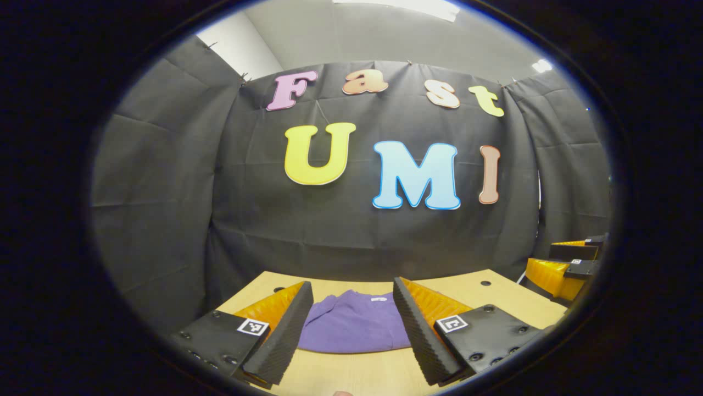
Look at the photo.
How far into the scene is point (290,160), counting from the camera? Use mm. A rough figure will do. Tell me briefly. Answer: 748 millimetres.
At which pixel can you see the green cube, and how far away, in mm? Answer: I can't see the green cube here.
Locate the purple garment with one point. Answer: (355,330)
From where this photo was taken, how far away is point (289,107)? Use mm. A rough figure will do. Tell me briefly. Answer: Approximately 770 millimetres.
